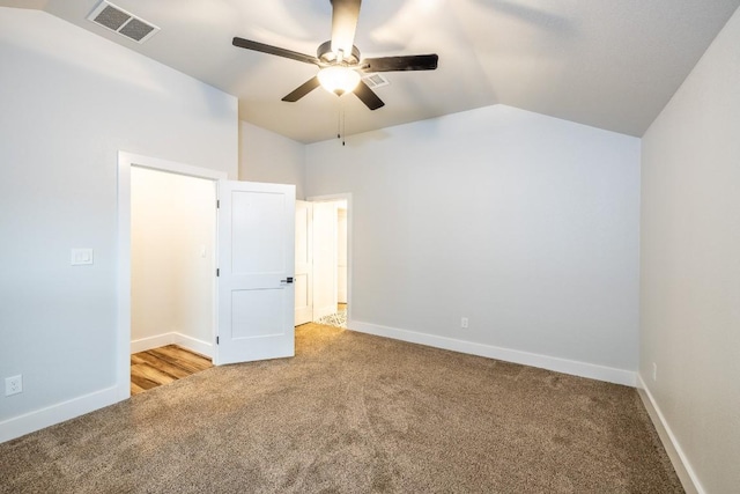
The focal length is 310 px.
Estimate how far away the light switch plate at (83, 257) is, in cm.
247.1
